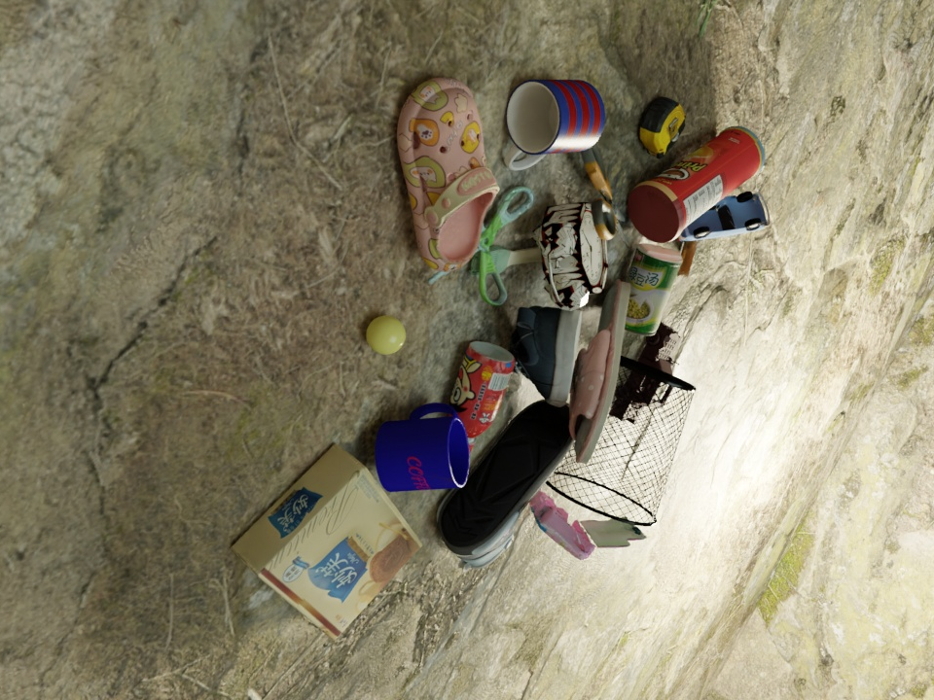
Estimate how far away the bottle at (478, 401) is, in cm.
107.8
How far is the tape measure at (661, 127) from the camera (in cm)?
114.1
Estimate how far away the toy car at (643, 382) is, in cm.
143.4
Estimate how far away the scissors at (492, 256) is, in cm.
97.6
